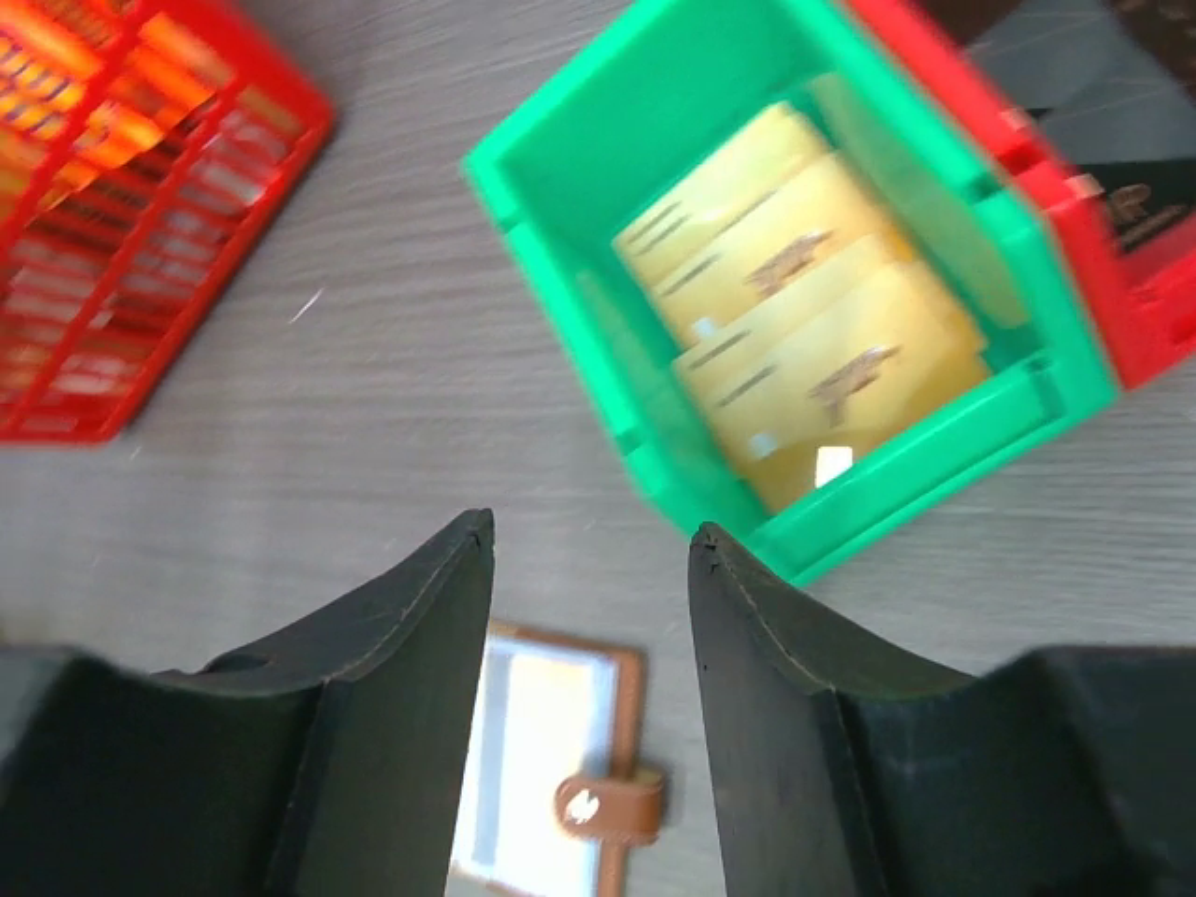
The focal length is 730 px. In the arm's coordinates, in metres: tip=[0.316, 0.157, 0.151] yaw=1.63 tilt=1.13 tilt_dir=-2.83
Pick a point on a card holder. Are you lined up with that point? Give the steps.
Card holder: at (550, 768)
Spot straight below the gripper: (766, 563)
Offset right in the image ≈ -0.086 m
Offset up in the image ≈ -0.079 m
Image right, in the arm's axes = (cos(yaw), sin(yaw)) = (cos(1.63), sin(1.63)) = (-0.059, 0.998)
Image up, in the arm's axes = (-sin(yaw), cos(yaw)) = (-0.998, -0.059)
Move = offset right · image right + offset up · image up = -0.086 · (-0.059, 0.998) + (-0.079) · (-0.998, -0.059) = (0.084, -0.081) m
New position = tip + move = (0.316, 0.157) + (0.084, -0.081) = (0.400, 0.076) m
Length of the move = √(0.084² + (-0.081)²) = 0.117 m
Lined up (within 0.02 m)? 0.117 ≥ 0.02, so no
